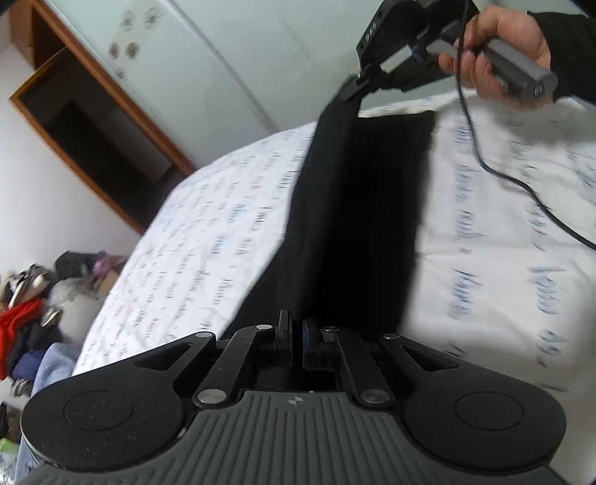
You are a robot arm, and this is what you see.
Q: Find the bed. Give the pixel, then the depth in millimetres.
A: (484, 298), 154 millimeters
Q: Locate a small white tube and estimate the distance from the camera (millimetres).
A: Not visible
